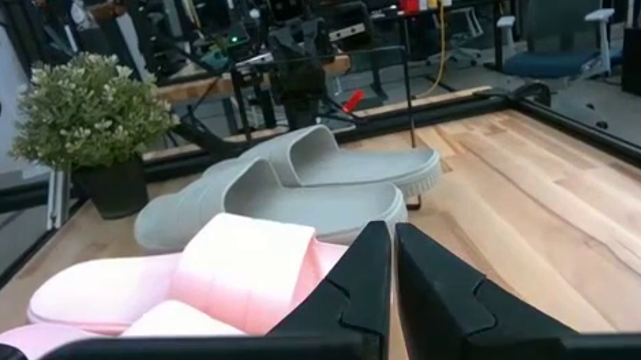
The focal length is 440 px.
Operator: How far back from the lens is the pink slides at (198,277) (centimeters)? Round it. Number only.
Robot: 26
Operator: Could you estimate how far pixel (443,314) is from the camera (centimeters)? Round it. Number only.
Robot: 7
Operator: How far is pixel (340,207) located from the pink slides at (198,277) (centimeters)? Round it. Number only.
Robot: 15
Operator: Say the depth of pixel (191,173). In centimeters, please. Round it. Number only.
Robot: 76
